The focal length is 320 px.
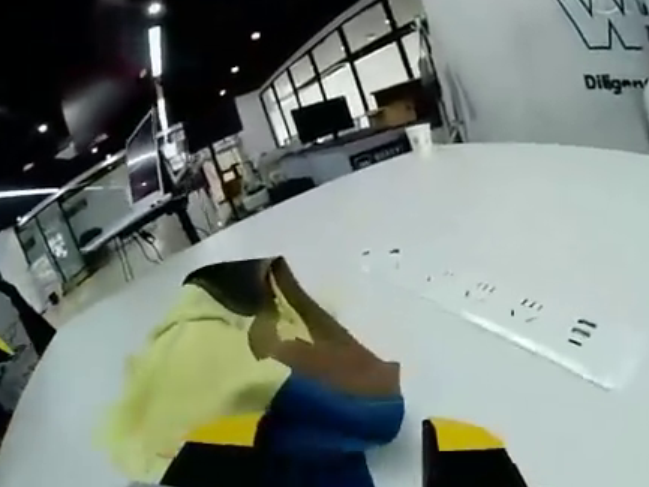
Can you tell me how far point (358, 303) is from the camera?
1.011 feet

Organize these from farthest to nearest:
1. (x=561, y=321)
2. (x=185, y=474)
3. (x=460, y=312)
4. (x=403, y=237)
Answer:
(x=403, y=237), (x=460, y=312), (x=561, y=321), (x=185, y=474)

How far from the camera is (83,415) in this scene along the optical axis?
0.244 metres

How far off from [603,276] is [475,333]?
0.145 meters

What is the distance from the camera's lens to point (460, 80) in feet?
6.994

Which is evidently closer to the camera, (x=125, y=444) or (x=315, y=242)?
(x=125, y=444)

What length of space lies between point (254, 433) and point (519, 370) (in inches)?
6.60

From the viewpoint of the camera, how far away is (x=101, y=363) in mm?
355

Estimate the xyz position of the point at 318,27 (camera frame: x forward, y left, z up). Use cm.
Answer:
(395.3, 12.8, 324.4)

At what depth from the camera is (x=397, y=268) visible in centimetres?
35.0

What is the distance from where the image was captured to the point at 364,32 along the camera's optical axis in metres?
3.419

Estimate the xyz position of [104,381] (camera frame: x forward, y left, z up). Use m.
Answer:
(0.306, 0.287, -0.167)

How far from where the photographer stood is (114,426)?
0.700 ft

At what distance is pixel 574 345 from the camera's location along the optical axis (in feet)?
0.517

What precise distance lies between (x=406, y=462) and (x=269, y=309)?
0.148 metres

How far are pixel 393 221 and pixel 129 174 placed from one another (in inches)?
31.32

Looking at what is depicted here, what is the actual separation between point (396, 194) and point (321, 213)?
0.573ft

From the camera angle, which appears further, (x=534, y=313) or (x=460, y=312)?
(x=460, y=312)

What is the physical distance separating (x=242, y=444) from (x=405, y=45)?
3.918 meters

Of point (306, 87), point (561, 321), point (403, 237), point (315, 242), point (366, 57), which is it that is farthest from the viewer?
point (306, 87)

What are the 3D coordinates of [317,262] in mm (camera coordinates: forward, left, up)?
(446, 10, -27)

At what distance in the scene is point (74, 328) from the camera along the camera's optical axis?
1.864 feet
